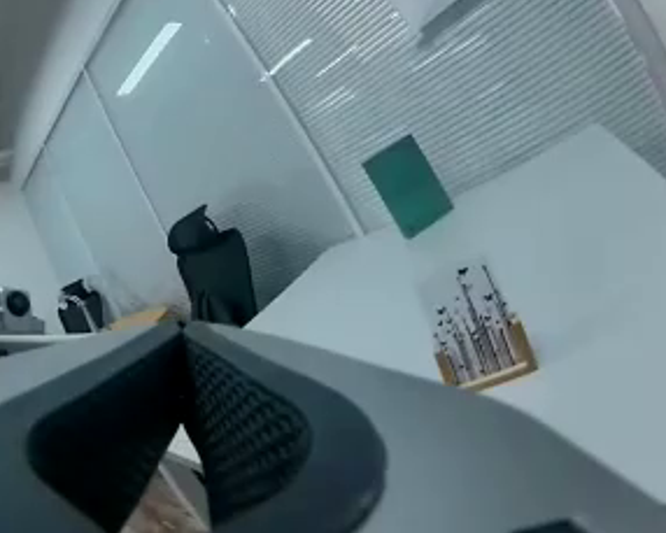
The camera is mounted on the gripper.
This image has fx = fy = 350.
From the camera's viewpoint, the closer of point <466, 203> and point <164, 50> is point <466, 203>.
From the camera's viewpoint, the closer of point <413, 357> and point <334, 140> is point <413, 357>.
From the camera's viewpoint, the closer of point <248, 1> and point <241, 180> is point <248, 1>.
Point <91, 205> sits 2.2 m from the camera.
